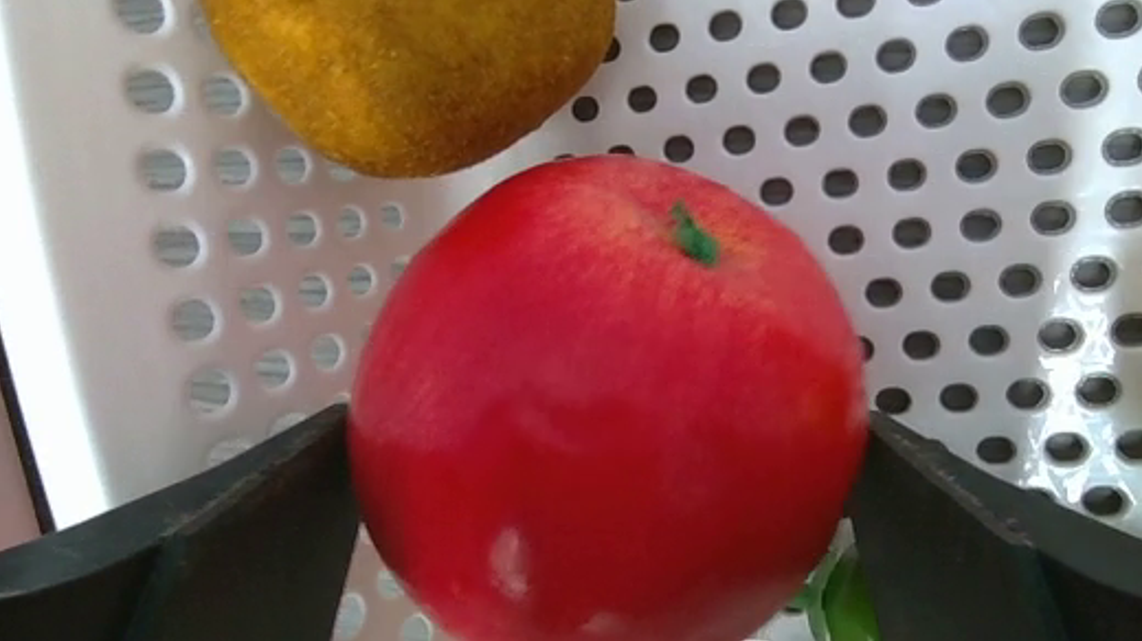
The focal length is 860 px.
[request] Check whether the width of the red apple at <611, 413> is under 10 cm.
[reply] yes
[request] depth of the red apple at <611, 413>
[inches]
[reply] 4.1 in
